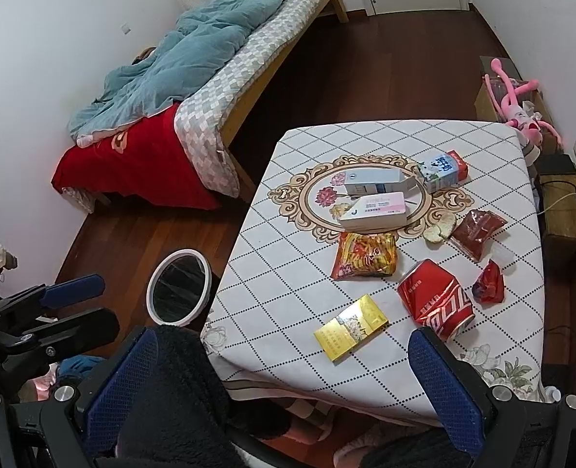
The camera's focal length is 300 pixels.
Q1. The yellow cigarette pack near (350, 326) vs the white-rimmed bin near (179, 284): is the first one nearer the camera?
A) Yes
B) No
A1. A

Q2. Depth of the small table near (285, 281) minus depth of the crushed red cola can near (436, 298)?
A) 38 mm
B) 158 mm
C) 320 mm
D) 78 mm
A2. B

Q3. Quick one: depth of the pink toy near (517, 106)?
A) 765 mm
B) 1388 mm
A3. A

Q4. Tell me how far into the scene the bed near (212, 73) sits, measured from the camera.
A) 1071 mm
B) 4481 mm
C) 523 mm
D) 2190 mm
A4. A

Q5. Estimate the real-world distance between the dark red sachet near (477, 226) and the red wrapper near (490, 284).
A) 97 mm
B) 145 mm
C) 65 mm
D) 44 mm
A5. A

